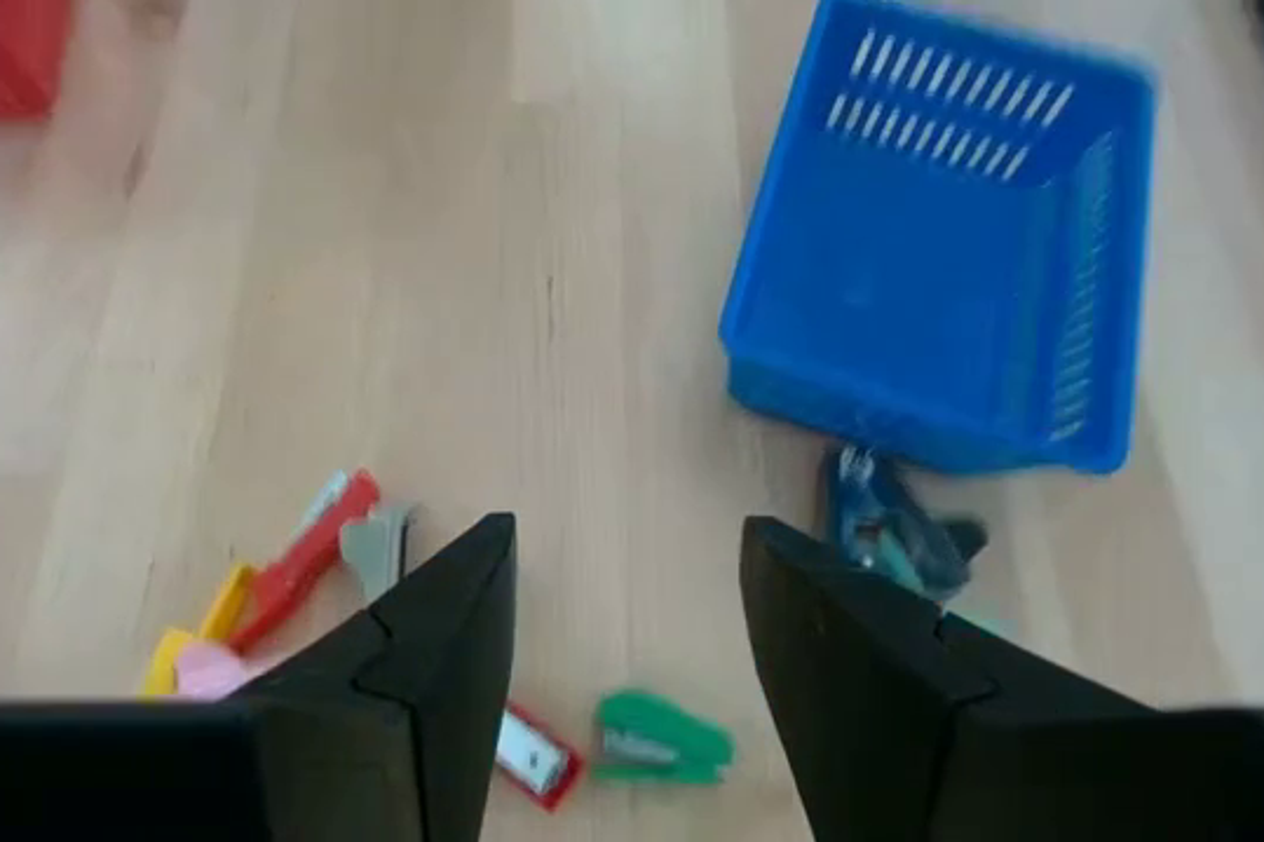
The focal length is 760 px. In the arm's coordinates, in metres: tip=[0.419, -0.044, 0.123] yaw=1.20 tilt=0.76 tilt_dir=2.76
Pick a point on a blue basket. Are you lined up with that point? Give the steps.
Blue basket: pixel (929, 324)
Spot straight below the gripper: (593, 654)
Gap right in the image ≈ 0.124 m
Gap up in the image ≈ 0.116 m
Image right, in the arm's axes = (cos(yaw), sin(yaw)) = (cos(1.20), sin(1.20)) = (0.362, 0.932)
Image up, in the arm's axes = (-sin(yaw), cos(yaw)) = (-0.932, 0.362)
Move = gap right × image right + gap up × image up = 0.124 × (0.362, 0.932) + 0.116 × (-0.932, 0.362) = (-0.063, 0.158) m
Target = tip + move = (0.419, -0.044) + (-0.063, 0.158) = (0.356, 0.114) m
Distance to move = √((-0.063)² + 0.158²) = 0.170 m
Lined up (within 0.02 m)? 0.170 ≥ 0.02, so no
